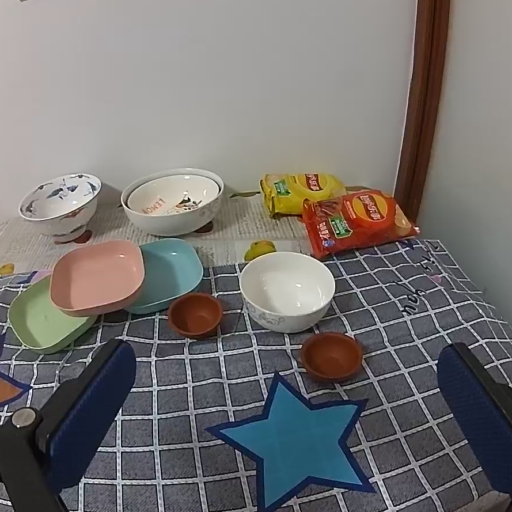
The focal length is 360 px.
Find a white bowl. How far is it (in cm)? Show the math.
Location: (287, 290)
Opposite edges: (241, 292), (334, 292)
Apparent size = 334 - 241 = 93 px
Real size ≈ 12.0 cm
Distance from the camera = focal length * real size / apparent size = 360 * 12.0 / 93 = 46.5 cm
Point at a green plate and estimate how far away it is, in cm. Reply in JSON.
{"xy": [44, 329], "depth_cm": 42.2}
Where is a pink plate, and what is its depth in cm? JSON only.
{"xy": [95, 280], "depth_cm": 46.9}
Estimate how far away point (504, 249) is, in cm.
56.5
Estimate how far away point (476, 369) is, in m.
0.091
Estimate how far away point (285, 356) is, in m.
0.424
